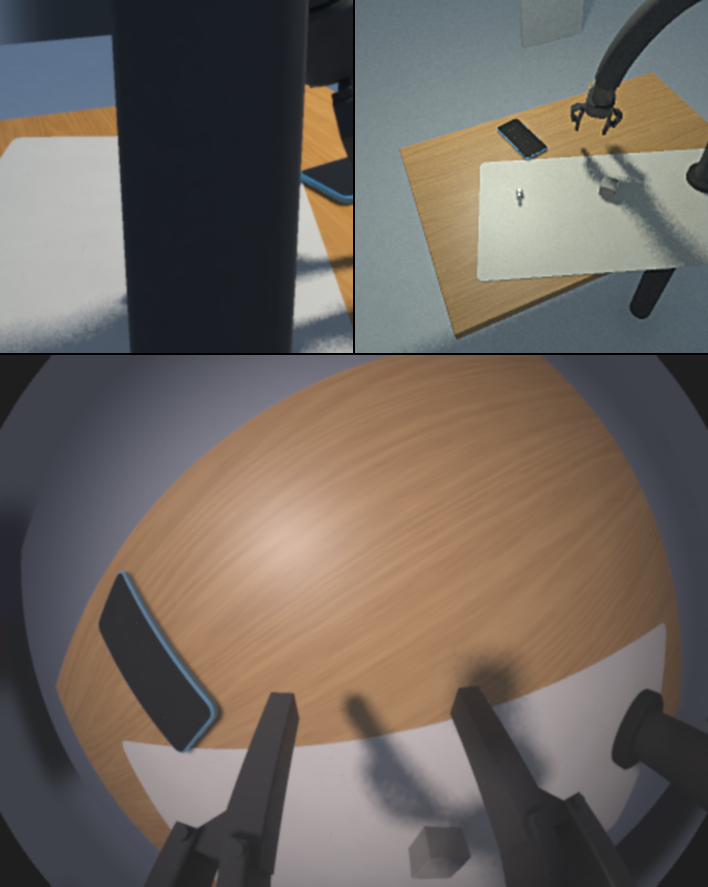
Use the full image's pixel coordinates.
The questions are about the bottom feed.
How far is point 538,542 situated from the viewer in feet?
0.428

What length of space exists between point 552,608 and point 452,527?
0.090m

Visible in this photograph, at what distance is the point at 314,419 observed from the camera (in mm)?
135

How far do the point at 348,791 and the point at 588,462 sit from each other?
0.339 metres

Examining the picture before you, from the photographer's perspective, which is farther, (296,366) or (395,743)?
(296,366)

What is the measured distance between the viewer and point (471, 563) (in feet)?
0.445

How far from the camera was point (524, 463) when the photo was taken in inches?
4.96

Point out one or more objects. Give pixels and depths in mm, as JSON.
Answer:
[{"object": "phone", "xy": [154, 667], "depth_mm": 147}, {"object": "block", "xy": [438, 852], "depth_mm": 120}]

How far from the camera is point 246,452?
140 mm

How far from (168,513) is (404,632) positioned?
0.655 ft

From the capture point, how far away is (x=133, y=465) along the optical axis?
3.361ft

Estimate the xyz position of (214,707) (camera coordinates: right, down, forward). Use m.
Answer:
(-0.097, 0.060, 0.148)

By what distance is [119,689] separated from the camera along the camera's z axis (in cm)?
16.5

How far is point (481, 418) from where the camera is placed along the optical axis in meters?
0.125

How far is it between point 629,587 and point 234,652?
330 mm

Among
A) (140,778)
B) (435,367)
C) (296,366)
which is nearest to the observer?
(435,367)

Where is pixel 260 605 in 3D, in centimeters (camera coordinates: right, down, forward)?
(-5.8, -0.9, 14.7)
